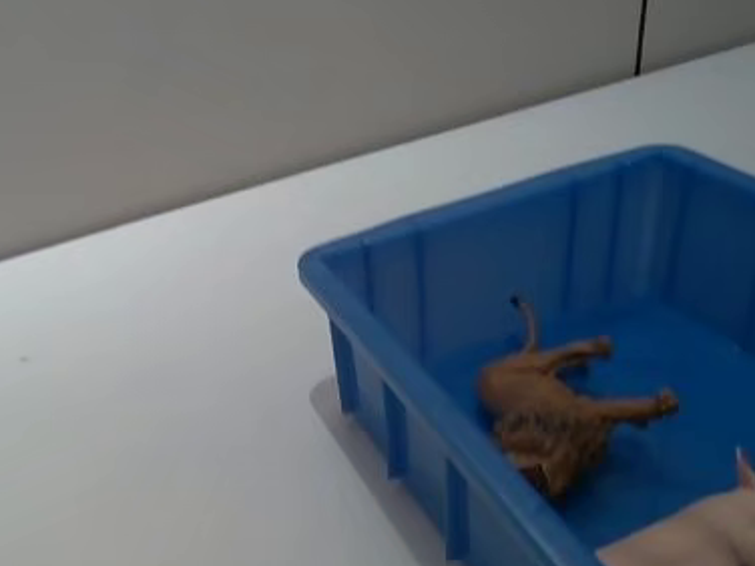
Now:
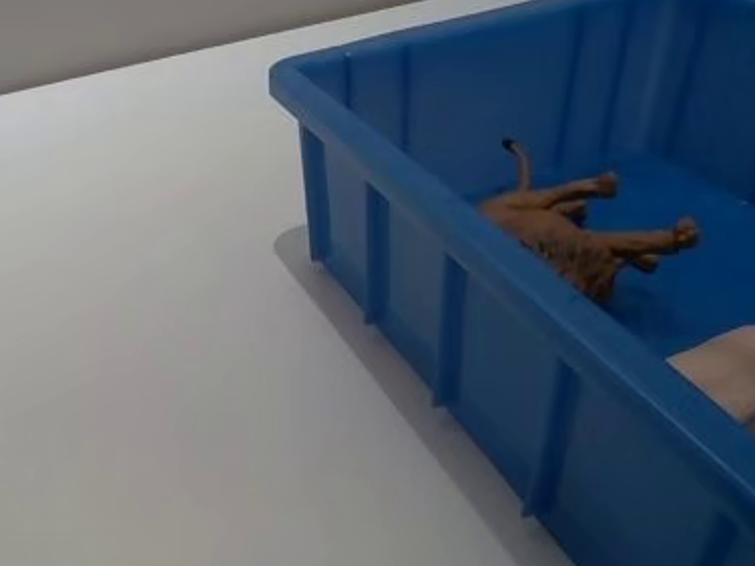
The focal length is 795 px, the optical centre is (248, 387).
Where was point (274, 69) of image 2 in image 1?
[301, 260]
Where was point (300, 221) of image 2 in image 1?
[332, 379]
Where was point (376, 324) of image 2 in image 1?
[399, 477]
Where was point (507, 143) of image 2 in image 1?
[514, 300]
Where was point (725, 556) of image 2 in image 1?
out of view
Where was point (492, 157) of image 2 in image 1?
[503, 312]
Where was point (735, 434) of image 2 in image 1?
out of view
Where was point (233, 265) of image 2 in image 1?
[273, 417]
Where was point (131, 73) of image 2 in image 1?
[179, 213]
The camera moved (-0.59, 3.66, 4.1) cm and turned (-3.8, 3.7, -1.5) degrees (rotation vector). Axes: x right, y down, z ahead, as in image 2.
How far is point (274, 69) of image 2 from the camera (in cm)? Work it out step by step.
Match in image 1: (301, 260)
Lens distortion: small
Corrected for the turn = (301, 260) rotated by (3.8, -3.7, 1.5) degrees = (254, 206)
Shift in y = 206 - 69 = 137 px
Pixels from centre = 206 - 387 = -181 px
Depth = (focal length * move down - pixels from centre * move ahead) / shift = (795 * 3.66 - (-181) * 4.1) / 137 = (2909.7 - (-742.1)) / 137 = 3651.8 / 137 = 26.7 cm
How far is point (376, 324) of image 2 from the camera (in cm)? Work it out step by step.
Match in image 1: (399, 477)
Lens distortion: small
Corrected for the turn = (399, 477) rotated by (3.8, -3.7, 1.5) degrees = (344, 426)
Shift in y = 426 - 324 = 102 px
Pixels from centre = 426 - 387 = 39 px
Depth = (focal length * move down - pixels from centre * move ahead) / shift = (795 * 3.66 - 39 * 4.1) / 102 = (2909.7 - 159.9) / 102 = 2749.8 / 102 = 27.0 cm
